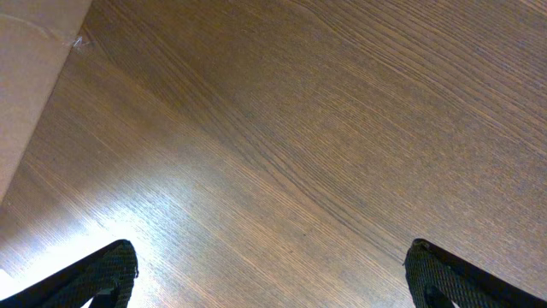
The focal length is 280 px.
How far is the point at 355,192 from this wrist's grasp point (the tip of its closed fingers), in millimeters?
225

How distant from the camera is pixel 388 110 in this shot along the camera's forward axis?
28.9 cm

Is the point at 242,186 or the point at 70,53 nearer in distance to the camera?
the point at 242,186

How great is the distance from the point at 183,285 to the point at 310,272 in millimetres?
172

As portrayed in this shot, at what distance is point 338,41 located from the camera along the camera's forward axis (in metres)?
0.296

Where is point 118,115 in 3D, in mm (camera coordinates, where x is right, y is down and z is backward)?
(-210, -52, -370)

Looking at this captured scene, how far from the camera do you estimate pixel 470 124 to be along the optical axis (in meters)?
0.271

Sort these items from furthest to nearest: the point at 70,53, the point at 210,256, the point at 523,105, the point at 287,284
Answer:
the point at 70,53
the point at 210,256
the point at 287,284
the point at 523,105

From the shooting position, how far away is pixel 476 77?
267 millimetres

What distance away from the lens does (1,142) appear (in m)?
0.400

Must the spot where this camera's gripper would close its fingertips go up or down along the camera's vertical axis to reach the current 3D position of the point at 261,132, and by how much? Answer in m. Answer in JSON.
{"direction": "up", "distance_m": 0.060}

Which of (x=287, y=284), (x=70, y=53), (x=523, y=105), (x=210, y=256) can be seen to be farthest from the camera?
(x=70, y=53)

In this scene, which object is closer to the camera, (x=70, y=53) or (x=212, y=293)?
(x=212, y=293)

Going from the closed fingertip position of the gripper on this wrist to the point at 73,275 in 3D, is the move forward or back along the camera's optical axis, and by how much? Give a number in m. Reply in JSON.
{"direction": "back", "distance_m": 0.028}

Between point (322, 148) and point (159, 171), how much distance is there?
0.694 ft

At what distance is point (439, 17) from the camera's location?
27.1 cm

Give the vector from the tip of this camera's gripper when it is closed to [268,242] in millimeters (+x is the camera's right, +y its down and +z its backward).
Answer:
(-6, 71, -236)

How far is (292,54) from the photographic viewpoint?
0.308 meters

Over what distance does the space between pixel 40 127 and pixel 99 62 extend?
0.465 feet

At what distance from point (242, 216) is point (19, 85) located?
0.355 meters

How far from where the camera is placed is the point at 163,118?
353 mm

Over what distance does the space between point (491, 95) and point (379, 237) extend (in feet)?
0.585

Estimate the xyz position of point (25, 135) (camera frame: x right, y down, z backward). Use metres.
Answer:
(-0.374, -0.029, -0.412)

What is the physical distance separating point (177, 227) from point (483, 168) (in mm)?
353

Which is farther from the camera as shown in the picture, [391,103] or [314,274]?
[314,274]

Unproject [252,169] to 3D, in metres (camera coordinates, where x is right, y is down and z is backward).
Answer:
(-0.026, 0.018, -0.329)

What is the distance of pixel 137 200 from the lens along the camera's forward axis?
372mm
